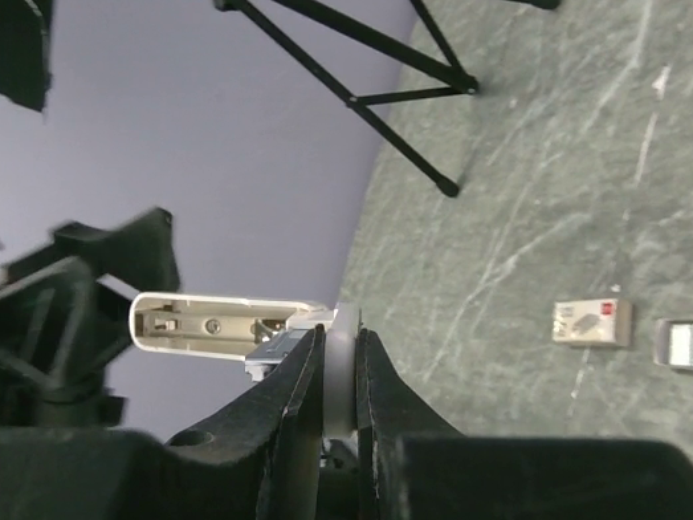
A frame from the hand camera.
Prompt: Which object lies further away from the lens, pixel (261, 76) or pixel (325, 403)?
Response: pixel (261, 76)

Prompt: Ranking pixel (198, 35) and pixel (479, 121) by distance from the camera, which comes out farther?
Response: pixel (198, 35)

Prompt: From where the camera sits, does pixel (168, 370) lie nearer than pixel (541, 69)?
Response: no

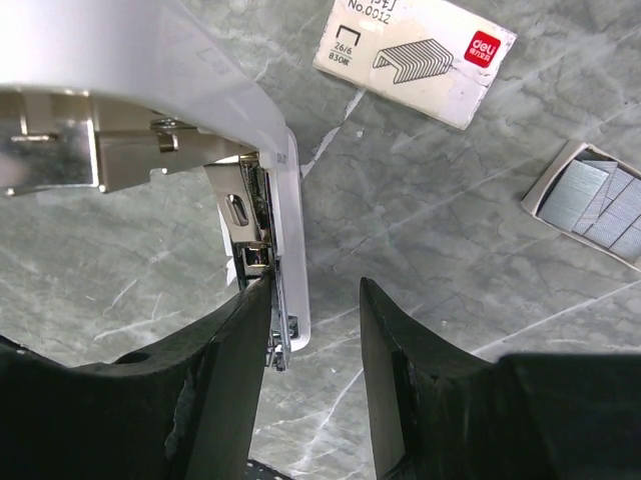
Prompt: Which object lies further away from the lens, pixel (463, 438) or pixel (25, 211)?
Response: pixel (25, 211)

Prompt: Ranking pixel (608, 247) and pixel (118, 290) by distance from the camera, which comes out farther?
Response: pixel (118, 290)

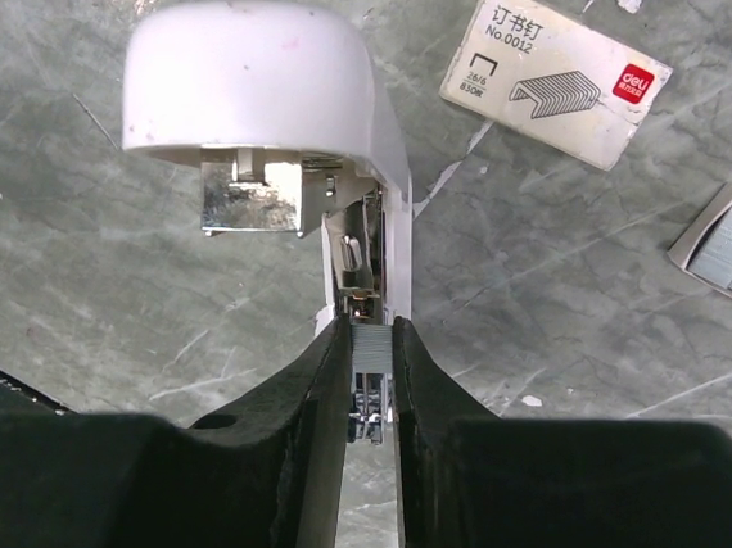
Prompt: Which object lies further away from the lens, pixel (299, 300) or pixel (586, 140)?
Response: pixel (299, 300)

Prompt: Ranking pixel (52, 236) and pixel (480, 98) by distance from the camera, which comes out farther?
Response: pixel (52, 236)

